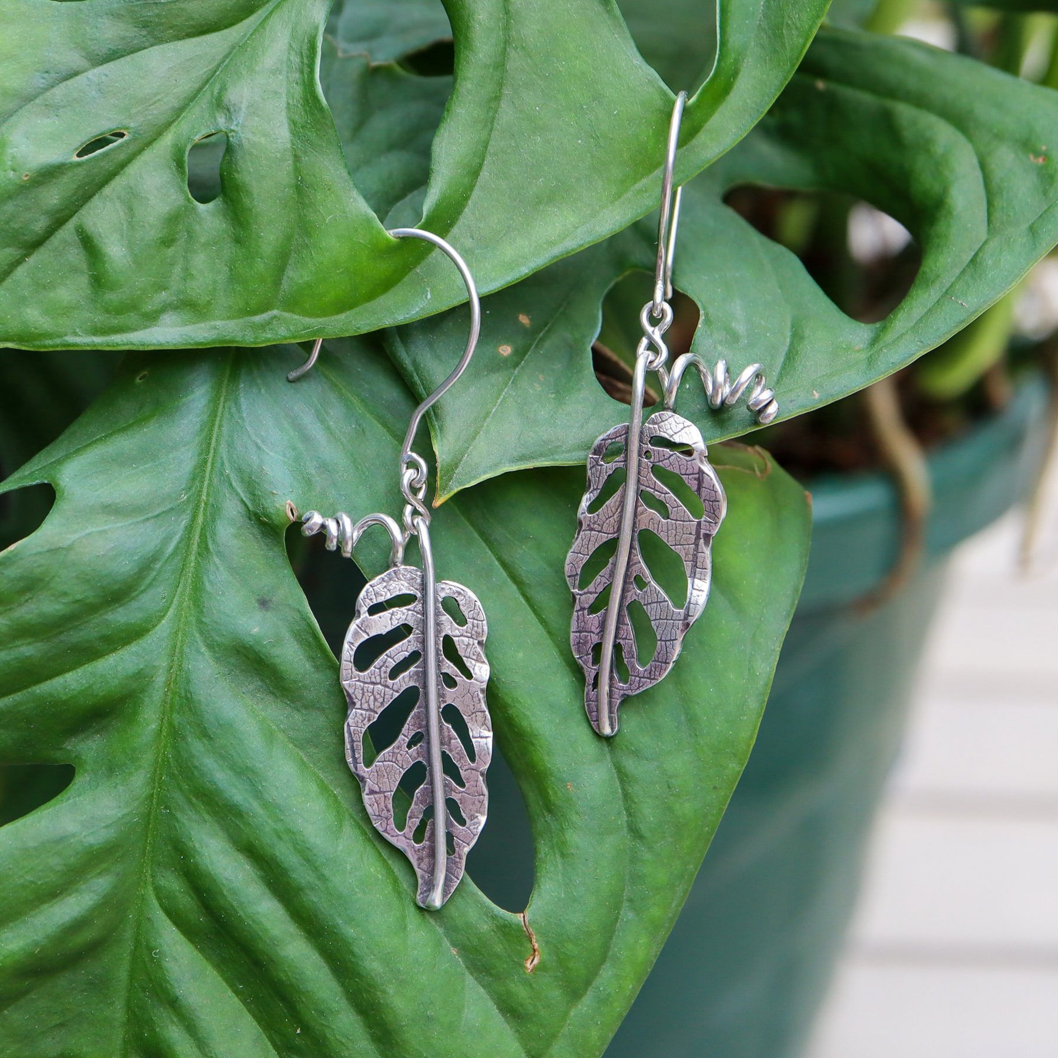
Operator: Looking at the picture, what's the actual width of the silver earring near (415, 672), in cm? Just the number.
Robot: 1.1
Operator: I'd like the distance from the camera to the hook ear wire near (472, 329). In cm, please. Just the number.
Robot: 13.3
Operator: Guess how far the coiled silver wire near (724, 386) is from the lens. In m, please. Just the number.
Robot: 0.135
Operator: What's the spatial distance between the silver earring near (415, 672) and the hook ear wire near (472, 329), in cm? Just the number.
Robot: 2.8
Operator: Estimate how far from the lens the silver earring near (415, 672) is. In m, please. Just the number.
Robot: 0.141
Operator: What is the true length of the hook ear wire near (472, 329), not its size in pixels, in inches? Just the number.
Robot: 0.7
